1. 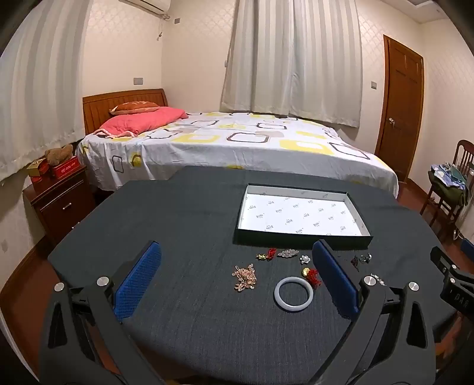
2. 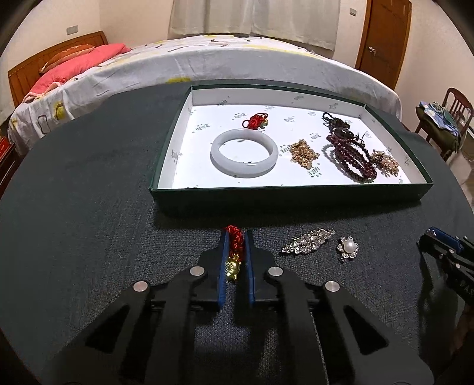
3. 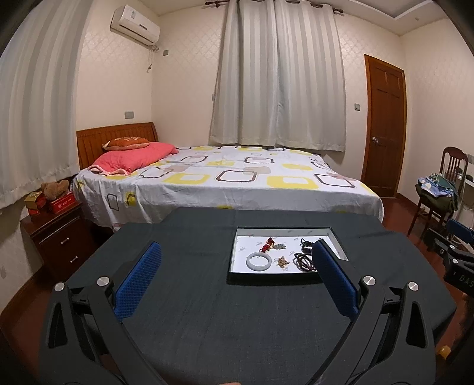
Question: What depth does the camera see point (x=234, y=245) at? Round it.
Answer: approximately 51 cm

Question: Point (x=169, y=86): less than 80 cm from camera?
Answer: nope

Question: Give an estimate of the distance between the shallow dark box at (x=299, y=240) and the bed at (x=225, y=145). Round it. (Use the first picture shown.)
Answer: approximately 58 cm

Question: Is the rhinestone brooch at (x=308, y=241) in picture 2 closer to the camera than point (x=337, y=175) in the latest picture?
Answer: yep

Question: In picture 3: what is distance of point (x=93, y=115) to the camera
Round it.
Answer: approximately 121 cm

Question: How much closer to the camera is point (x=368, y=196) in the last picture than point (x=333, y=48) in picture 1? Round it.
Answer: 61 cm

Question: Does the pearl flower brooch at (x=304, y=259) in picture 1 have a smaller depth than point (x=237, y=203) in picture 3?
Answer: yep

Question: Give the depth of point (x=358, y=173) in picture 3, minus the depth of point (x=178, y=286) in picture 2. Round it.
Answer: 205 cm

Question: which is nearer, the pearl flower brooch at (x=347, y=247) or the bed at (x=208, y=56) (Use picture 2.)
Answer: the pearl flower brooch

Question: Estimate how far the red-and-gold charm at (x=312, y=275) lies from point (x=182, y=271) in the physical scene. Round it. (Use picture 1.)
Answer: approximately 24 cm

